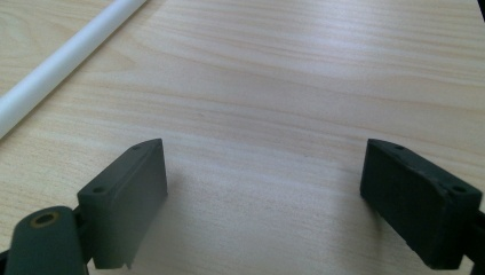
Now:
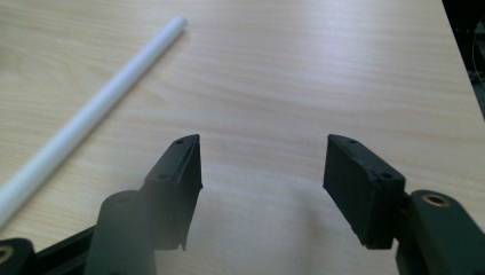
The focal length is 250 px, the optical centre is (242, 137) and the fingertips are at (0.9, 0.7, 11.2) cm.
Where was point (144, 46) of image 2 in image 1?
[113, 2]
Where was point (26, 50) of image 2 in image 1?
out of view
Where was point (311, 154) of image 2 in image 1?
[303, 125]
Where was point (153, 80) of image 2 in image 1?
[124, 40]
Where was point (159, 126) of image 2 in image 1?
[128, 92]
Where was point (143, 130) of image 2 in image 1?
[109, 95]
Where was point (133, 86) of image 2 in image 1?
[99, 47]
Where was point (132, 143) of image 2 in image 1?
[94, 111]
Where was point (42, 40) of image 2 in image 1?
out of view
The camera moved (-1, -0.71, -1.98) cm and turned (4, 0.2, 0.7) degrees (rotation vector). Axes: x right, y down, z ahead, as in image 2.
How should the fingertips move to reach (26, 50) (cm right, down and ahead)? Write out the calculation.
Match in image 1: out of view, so can't triangulate
Estimated depth ≈ 18.7 cm
Right of the camera = (x - centre x) * depth / focal length = (26 - 242) * 18.7 / 250 = -16.2 cm
Down from the camera = (y - centre y) * depth / focal length = (50 - 137) * 18.7 / 250 = -6.5 cm
From the fingertips = (right, down, depth) - fingertips = (-16.2, -6.5, 18.7) - (0.9, 0.7, 11.2) = (-17.1, -7.2, 7.5) cm
Between the fingers? no
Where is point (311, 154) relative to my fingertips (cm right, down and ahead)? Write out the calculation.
Match in image 1: (303, 125)
Lens distortion: small
With the camera's turn undone = (303, 125) rotated by (-4, -0.2, -0.7) degrees = (302, 142)
Disparity in y = 142 - 154 = -12 px
Pixels from centre = 142 - 137 = 5 px
Depth = (focal length * move down - pixels from centre * move ahead) / disparity = (250 * (-0.71) - 5 * (-1.98)) / (-12) = (-177.5 - (-9.9)) / (-12) = -167.6 / (-12) = 14.0 cm
Right of the camera = (x - centre x) * depth / focal length = (311 - 242) * 14.0 / 250 = 3.9 cm
Down from the camera = (y - centre y) * depth / focal length = (154 - 137) * 14.0 / 250 = 1.0 cm
From the fingertips = (right, down, depth) - fingertips = (3.9, 1.0, 14.0) - (0.9, 0.7, 11.2) = (3.0, 0.3, 2.8) cm
Between the fingers? no
